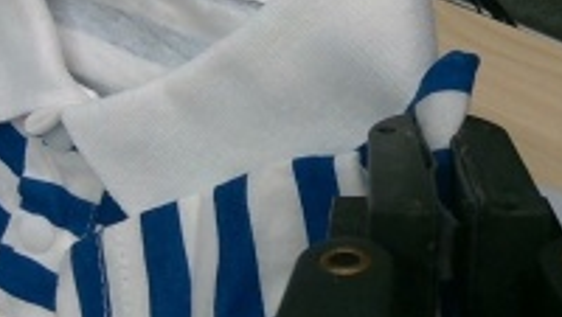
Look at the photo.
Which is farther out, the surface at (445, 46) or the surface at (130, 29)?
the surface at (445, 46)
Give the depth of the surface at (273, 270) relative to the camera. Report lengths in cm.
9.5 centimetres
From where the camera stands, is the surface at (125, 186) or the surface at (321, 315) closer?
the surface at (321, 315)
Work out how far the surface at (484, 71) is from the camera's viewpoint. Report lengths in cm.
29.2 centimetres
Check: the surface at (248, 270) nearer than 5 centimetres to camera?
no
